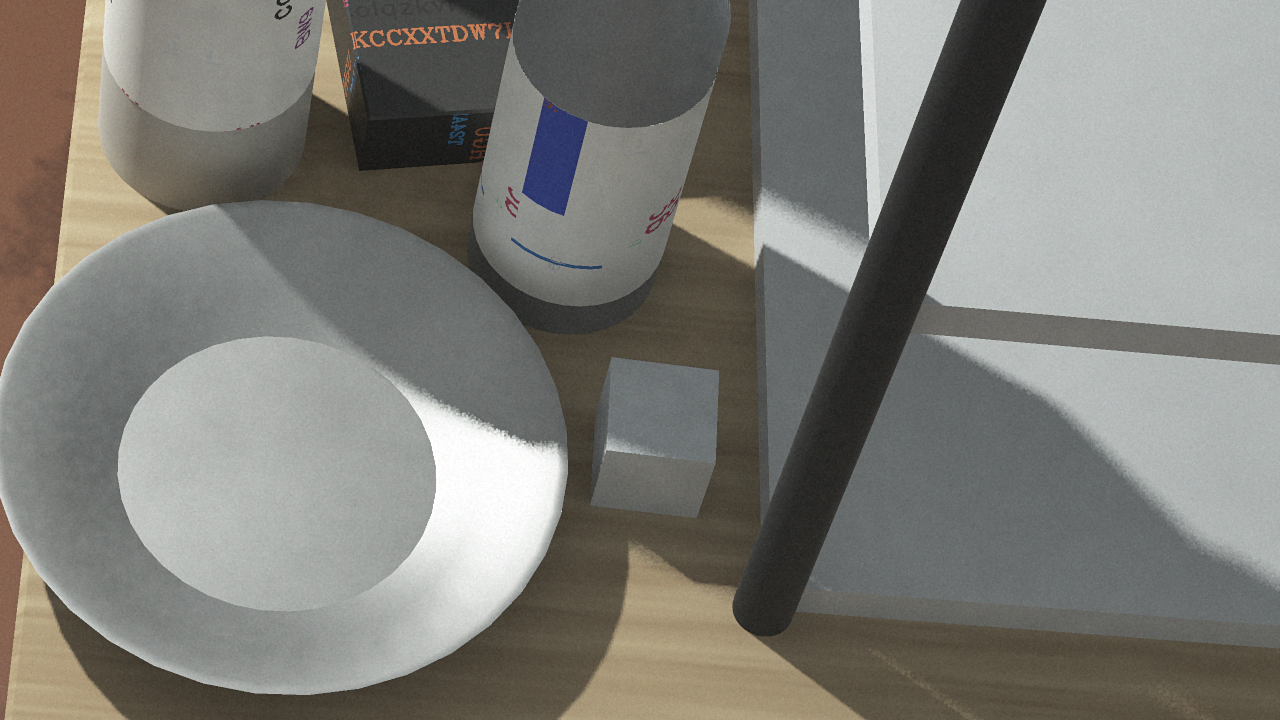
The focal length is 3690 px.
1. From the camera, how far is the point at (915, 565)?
I'd estimate 1016 millimeters.
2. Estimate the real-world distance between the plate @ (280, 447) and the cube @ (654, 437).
Best guess: 103 millimeters.
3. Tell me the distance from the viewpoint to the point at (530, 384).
1019 millimeters or so.
